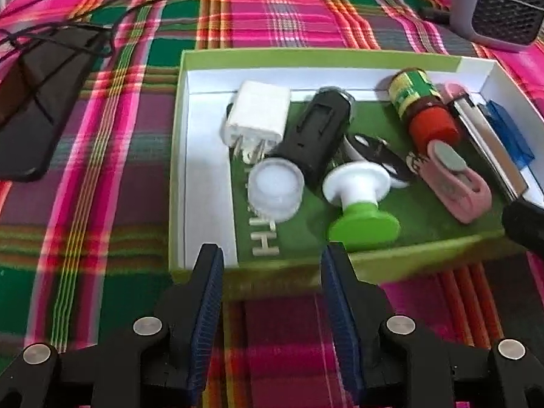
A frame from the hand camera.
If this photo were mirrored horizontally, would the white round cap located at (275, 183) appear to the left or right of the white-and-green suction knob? right
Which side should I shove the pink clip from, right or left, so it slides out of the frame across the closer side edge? left
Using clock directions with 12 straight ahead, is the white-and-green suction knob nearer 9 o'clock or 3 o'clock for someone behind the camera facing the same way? 3 o'clock
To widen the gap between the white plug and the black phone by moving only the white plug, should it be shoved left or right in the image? right
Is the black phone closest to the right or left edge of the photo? left
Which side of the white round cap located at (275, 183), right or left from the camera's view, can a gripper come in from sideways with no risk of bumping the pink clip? left
